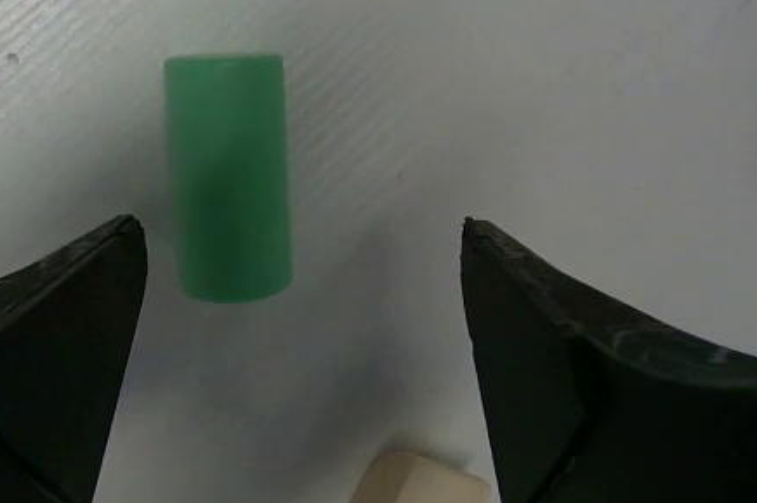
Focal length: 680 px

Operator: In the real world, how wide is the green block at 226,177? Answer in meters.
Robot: 0.030 m
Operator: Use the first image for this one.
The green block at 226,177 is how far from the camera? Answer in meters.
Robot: 0.164 m
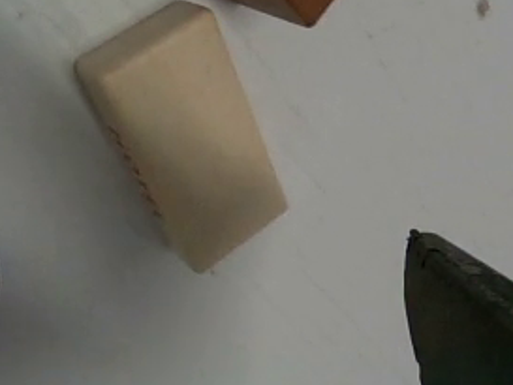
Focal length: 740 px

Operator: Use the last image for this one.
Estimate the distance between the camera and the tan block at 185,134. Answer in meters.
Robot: 0.165 m
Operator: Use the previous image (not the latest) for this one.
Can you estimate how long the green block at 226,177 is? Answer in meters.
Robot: 0.060 m
